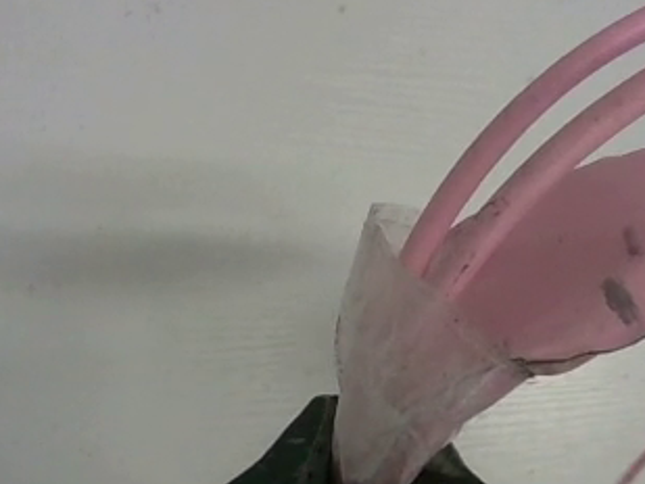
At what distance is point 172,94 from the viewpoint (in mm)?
386

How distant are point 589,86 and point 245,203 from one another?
0.609 ft

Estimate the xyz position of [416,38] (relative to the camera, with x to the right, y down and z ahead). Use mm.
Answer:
(46, -102, 419)

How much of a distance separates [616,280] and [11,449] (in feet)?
1.036

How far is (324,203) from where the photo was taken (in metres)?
0.397

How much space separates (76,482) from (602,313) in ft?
1.019

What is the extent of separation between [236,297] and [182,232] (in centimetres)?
3.8

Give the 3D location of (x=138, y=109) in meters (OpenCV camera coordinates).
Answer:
(-0.082, -0.059, 0.382)

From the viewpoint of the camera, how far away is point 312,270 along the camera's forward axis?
1.281 ft

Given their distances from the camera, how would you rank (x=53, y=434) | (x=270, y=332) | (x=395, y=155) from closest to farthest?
(x=53, y=434), (x=270, y=332), (x=395, y=155)

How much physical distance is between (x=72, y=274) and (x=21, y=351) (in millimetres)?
39

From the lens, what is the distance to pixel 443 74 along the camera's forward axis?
0.420m

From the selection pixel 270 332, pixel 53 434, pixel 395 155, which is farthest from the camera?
pixel 395 155

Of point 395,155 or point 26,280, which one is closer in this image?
point 26,280

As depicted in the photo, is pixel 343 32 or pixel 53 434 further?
pixel 343 32

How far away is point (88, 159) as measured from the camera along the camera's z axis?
37.3cm

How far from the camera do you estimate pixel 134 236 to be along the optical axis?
0.374m

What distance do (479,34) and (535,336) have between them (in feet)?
1.175

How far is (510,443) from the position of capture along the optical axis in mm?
403

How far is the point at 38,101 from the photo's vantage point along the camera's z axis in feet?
1.220

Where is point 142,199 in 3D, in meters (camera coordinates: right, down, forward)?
(-0.080, -0.019, 0.376)

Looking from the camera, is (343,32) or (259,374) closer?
(259,374)

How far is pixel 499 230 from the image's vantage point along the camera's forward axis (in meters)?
0.104
